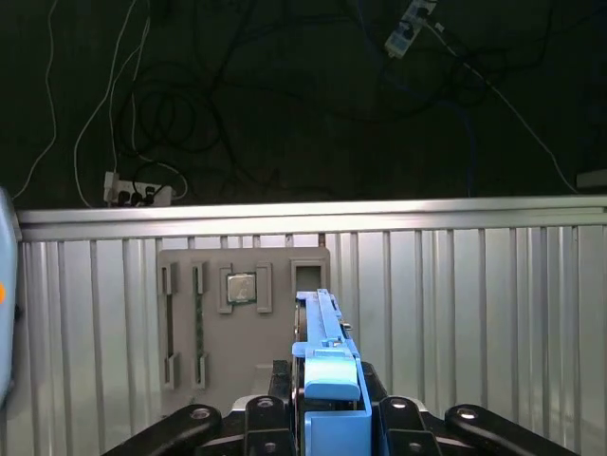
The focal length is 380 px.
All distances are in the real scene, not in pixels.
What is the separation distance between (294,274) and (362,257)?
0.299 feet

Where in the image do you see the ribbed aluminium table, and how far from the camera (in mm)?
[474, 314], 468 mm

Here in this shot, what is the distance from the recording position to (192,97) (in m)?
1.286

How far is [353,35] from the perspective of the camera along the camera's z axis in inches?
50.38

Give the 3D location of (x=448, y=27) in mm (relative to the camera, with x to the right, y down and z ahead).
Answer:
(498, -708, 1278)

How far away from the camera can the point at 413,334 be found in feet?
1.529

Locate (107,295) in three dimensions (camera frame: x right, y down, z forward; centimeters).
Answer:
(-24.1, 7.7, 45.7)

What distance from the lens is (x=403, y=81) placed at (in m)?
1.290

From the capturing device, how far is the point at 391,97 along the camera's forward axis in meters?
1.292

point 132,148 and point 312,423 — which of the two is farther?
point 132,148

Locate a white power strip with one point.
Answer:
[163, 196]

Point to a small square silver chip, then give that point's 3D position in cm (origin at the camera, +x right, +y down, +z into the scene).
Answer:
[242,286], at (-7.2, 6.3, 44.1)

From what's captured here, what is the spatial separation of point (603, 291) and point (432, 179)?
0.876m

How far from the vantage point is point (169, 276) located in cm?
42.8

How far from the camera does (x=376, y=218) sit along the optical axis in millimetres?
462

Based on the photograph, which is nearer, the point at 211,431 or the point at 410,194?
the point at 211,431

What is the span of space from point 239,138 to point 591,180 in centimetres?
121.3

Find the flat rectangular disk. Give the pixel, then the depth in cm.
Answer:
(322, 324), 17.8 cm

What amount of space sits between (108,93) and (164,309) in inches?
44.89

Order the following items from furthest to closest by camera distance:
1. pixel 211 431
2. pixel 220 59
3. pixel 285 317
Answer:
1. pixel 220 59
2. pixel 285 317
3. pixel 211 431

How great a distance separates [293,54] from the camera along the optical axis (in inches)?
50.44

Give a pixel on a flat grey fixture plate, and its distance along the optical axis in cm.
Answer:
(191, 381), 44.8 cm
